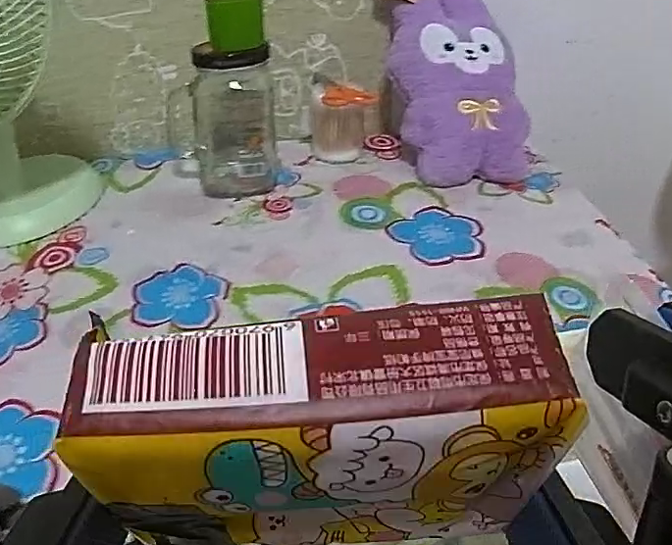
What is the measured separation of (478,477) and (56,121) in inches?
26.34

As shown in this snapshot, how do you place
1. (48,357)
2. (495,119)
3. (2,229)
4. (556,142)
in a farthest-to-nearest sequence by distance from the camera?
(556,142) > (495,119) > (2,229) > (48,357)

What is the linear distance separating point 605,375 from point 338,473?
2.92 inches

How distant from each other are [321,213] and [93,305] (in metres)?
0.216

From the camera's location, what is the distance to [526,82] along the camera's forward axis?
0.699 metres

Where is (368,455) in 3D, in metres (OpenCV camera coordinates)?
(0.004, 0.024, 0.078)

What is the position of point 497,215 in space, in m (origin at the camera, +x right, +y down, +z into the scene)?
(0.149, -0.053, 0.540)

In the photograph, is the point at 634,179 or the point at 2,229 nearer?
the point at 2,229

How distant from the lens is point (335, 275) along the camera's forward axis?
457 mm

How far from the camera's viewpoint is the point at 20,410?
337 mm

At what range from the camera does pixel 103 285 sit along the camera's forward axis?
44.8 cm

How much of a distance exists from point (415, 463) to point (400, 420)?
0.011 m

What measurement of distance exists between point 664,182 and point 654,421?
33.82 inches

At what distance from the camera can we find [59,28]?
0.570 m

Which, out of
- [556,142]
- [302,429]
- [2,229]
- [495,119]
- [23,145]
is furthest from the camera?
[556,142]

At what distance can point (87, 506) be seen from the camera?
8.5 centimetres

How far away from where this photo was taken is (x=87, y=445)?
7.2 cm

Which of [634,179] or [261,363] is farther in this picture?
[634,179]

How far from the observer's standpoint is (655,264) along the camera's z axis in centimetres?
90.6

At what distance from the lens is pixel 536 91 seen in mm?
708

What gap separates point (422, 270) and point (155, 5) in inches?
15.71

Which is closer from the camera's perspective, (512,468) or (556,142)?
(512,468)

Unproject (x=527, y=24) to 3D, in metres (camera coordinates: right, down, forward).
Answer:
(0.231, -0.298, 0.657)
